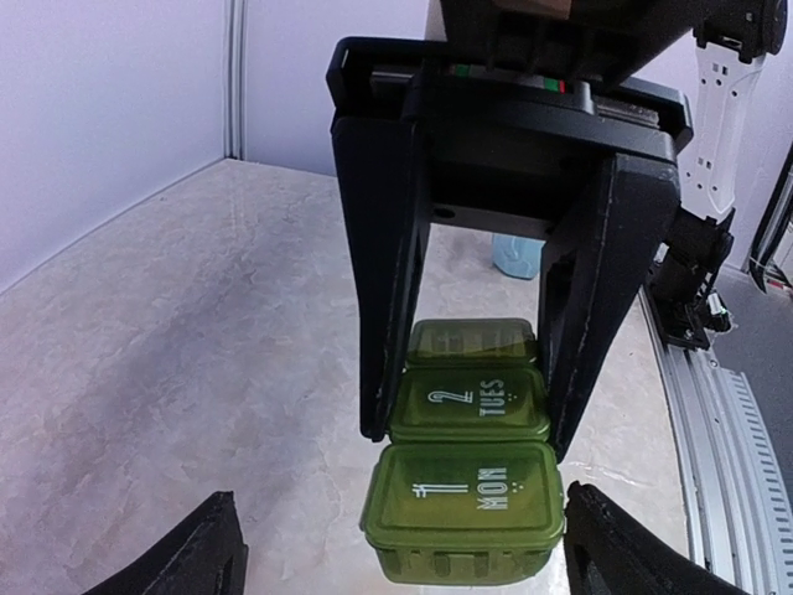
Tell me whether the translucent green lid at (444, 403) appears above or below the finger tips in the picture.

above

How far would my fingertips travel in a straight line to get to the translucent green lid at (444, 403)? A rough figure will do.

29 millimeters

